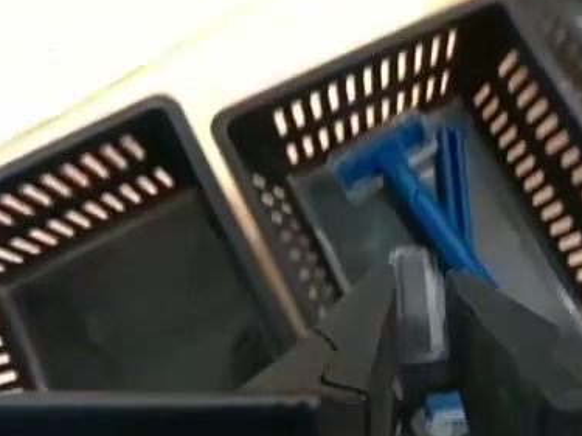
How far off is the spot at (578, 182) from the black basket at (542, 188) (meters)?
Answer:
0.020m
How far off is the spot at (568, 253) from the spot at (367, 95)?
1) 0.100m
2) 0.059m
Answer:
1)
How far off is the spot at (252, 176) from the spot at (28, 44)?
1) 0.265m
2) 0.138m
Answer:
2)
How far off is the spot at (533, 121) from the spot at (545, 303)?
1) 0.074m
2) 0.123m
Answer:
1)
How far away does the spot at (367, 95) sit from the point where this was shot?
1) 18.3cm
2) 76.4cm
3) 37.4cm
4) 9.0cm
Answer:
1)
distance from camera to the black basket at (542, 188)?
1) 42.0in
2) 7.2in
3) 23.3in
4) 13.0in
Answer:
2)
